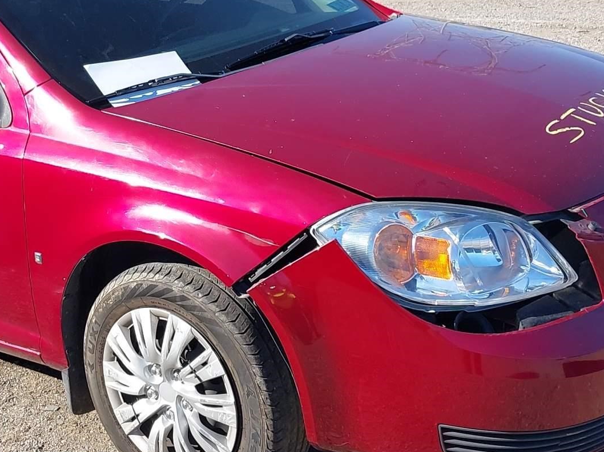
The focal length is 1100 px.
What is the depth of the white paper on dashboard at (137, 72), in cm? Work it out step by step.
Endpoints: (92, 80), (186, 65)
True size ≈ 30.9 cm
Apparent size = sqrt((186 - 92)^2 + (80 - 65)^2) = 95 px
Depth = focal length * true size / apparent size = 1100 * 30.9 / 95 = 357.8 cm
